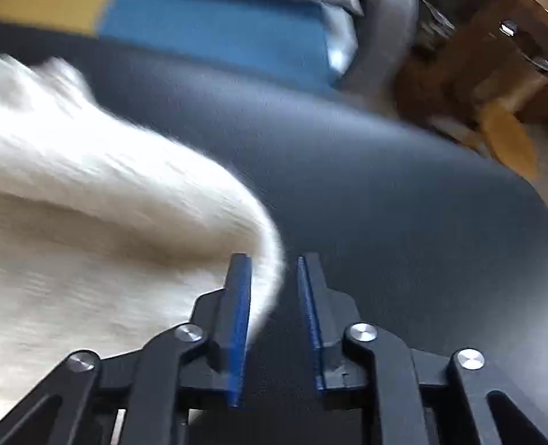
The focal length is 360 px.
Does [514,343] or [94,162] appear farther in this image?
[514,343]

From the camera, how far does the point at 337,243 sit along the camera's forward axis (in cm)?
21.8

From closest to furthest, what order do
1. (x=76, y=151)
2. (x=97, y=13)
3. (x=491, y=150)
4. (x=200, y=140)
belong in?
(x=76, y=151) < (x=200, y=140) < (x=97, y=13) < (x=491, y=150)

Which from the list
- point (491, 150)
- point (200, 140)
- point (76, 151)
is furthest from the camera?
point (491, 150)

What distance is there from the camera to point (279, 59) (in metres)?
0.491

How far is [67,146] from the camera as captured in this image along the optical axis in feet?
0.464

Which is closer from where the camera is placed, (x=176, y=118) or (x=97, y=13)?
(x=176, y=118)

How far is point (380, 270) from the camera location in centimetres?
22.0

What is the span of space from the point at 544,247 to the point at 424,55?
0.839 m

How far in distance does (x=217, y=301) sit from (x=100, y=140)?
0.330ft

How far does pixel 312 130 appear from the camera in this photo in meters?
0.241

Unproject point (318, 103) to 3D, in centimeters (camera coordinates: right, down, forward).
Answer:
(3.4, -8.9, 25.4)

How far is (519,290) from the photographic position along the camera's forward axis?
0.823 ft

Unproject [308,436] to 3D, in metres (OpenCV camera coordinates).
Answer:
(0.020, 0.122, 0.175)

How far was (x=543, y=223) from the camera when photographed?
0.955 feet

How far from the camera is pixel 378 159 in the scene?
0.250 meters

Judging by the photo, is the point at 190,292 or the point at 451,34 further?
the point at 451,34

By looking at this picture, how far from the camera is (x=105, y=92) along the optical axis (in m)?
0.207

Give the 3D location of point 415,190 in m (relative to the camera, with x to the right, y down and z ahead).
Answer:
(0.106, -0.022, 0.250)

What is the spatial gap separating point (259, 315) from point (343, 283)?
5.5cm

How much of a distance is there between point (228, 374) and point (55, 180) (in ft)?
0.396

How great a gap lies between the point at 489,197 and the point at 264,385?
243mm

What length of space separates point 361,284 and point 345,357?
136 mm
